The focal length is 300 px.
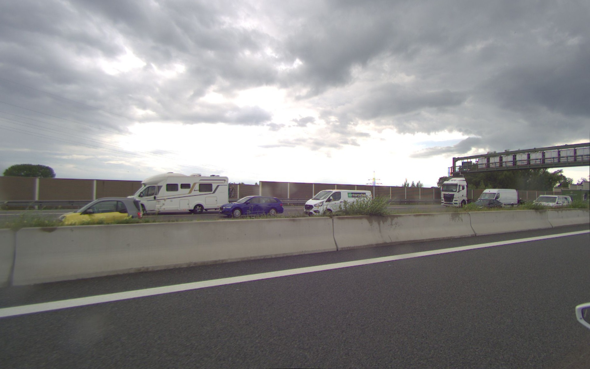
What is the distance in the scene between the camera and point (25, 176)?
31224 mm

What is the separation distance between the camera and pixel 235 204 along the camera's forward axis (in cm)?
2084

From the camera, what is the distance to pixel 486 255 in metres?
7.02

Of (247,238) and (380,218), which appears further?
(380,218)

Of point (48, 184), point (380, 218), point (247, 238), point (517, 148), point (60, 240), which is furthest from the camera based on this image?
point (517, 148)

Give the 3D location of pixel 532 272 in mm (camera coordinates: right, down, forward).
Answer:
(4417, 1546, 5681)

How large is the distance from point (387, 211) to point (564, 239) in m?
5.81

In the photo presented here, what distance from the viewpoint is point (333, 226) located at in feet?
25.1

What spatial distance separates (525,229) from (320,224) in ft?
30.1

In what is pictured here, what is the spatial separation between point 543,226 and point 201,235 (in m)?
13.8

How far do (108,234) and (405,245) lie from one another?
6624 millimetres

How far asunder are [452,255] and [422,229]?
2.42 metres

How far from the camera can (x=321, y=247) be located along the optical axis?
726 centimetres

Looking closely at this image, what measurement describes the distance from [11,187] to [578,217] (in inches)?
1801

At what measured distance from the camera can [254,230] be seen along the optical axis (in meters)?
6.54

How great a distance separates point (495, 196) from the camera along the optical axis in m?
38.1

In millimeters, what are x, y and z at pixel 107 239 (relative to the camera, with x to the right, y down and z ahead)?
(-3234, 858, 5162)

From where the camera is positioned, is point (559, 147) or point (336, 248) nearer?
point (336, 248)

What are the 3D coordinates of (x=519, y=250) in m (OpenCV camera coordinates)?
(5.61, 1.54, 7.63)

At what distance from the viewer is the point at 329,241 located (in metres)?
7.42

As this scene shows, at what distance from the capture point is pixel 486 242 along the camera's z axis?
860 cm

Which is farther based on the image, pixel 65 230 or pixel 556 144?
pixel 556 144

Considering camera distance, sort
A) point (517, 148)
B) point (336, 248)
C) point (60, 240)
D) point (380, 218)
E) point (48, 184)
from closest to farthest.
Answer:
point (60, 240) → point (336, 248) → point (380, 218) → point (48, 184) → point (517, 148)
